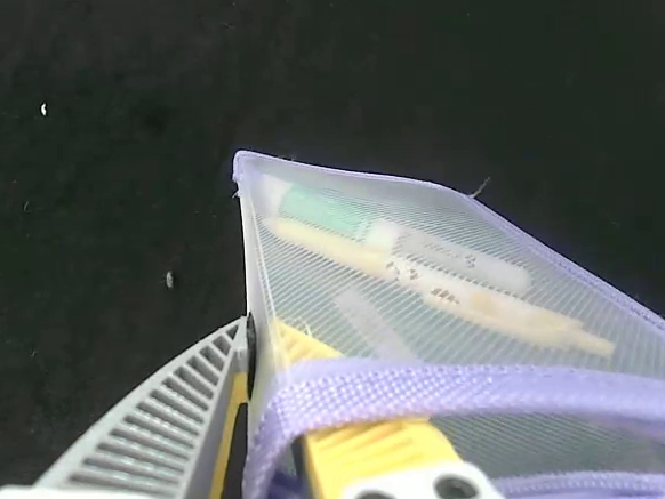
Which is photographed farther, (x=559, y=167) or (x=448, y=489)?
(x=559, y=167)

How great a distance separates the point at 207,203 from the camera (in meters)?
0.281

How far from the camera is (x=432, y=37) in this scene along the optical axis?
0.319m

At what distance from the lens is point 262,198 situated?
24.9 centimetres

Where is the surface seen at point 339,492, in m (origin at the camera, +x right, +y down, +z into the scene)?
(0.001, 0.036, 0.079)

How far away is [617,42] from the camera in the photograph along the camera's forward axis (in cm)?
33.9

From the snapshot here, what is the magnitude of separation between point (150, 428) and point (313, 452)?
0.096 ft

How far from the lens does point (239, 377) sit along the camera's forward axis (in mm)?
119

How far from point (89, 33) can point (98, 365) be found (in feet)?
0.596

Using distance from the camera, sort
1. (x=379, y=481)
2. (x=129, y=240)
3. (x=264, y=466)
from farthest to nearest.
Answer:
(x=129, y=240) > (x=264, y=466) > (x=379, y=481)

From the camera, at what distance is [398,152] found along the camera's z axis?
0.998 ft

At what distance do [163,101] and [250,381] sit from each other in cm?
21.1

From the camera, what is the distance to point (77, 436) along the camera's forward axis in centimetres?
25.1

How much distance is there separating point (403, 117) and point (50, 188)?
19.9 centimetres

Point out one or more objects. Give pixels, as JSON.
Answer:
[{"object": "purple zipper band", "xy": [437, 389]}]

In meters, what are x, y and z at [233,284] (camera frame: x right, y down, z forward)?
(-0.053, 0.019, 0.276)

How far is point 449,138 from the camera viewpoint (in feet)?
1.019
